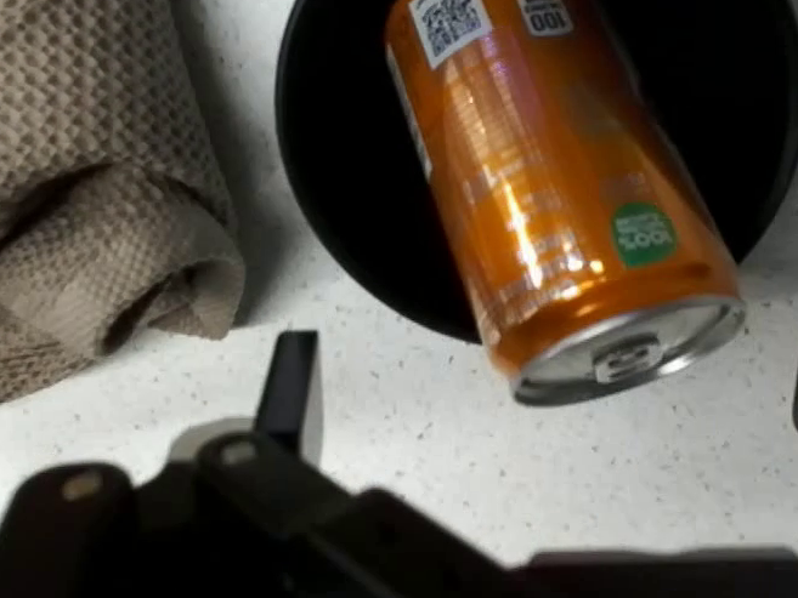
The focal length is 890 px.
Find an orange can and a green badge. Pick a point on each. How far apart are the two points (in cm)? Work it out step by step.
Orange can: at (593, 260), depth: about 17.2 cm
Green badge: at (641, 226), depth: about 17.3 cm
Difference across the image: about 1.2 cm
Depth difference = 17.3 - 17.2 = 0.1 cm
Straight-line distance = sqrt(difference across the image^2 + depth difference^2) = sqrt(1.2^2 + 0.1^2) = 1.2 cm
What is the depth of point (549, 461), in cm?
32.4
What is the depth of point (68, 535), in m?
0.097
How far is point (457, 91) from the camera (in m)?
0.197
